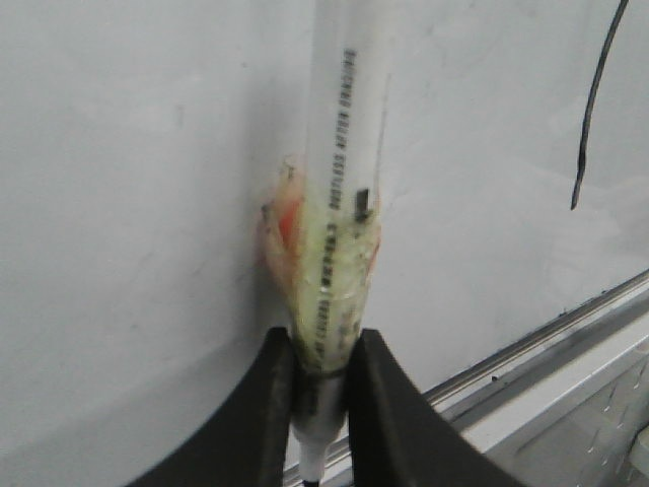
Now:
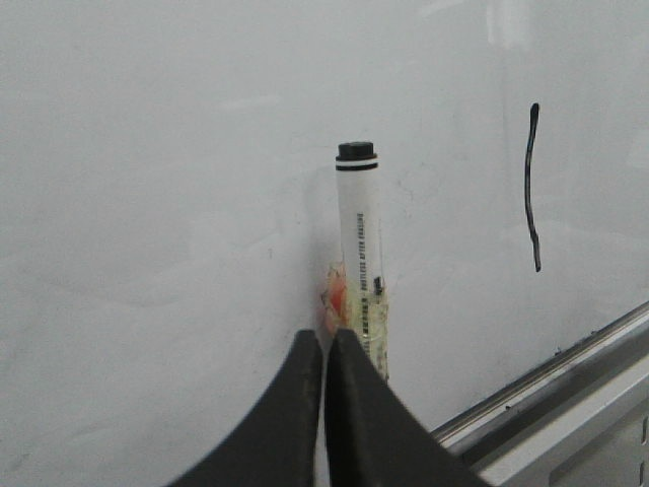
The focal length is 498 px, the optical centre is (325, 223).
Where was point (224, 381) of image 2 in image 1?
[59, 342]
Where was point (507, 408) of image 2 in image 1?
[494, 379]
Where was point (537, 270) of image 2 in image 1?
[572, 207]
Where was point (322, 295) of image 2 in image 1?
[265, 208]
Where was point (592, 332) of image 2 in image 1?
[603, 292]
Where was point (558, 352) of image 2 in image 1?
[563, 313]
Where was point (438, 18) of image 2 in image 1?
out of view
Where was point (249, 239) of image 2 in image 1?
[121, 77]
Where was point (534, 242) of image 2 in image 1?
[580, 169]
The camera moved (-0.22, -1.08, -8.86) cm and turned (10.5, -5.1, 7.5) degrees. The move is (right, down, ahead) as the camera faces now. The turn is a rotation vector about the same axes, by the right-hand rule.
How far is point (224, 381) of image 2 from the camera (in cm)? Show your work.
Same point in image 1: (59, 342)
Lens distortion: small
Corrected for the turn = (59, 342) rotated by (-10.5, 5.1, -7.5) degrees = (122, 469)
Disparity in x = 122 - 224 = -102 px
Pixels from centre = 122 - 325 = -203 px
Depth = (focal length * move right - pixels from centre * move ahead) / disparity = (498 * (-0.22) - (-203) * (-8.86)) / (-102) = (-109.56 - 1798.58) / (-102) = -1908.14 / (-102) = 18.7 cm
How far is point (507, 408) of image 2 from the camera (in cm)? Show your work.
Same point in image 1: (494, 379)
Lens distortion: small
Corrected for the turn = (494, 379) rotated by (-10.5, 5.1, -7.5) degrees = (588, 465)
Disparity in x = 588 - 507 = 81 px
Pixels from centre = 588 - 325 = 263 px
Depth = (focal length * move right - pixels from centre * move ahead) / disparity = (498 * (-0.22) - 263 * (-8.86)) / 81 = (-109.56 - (-2330.18)) / 81 = 2220.62 / 81 = 27.4 cm
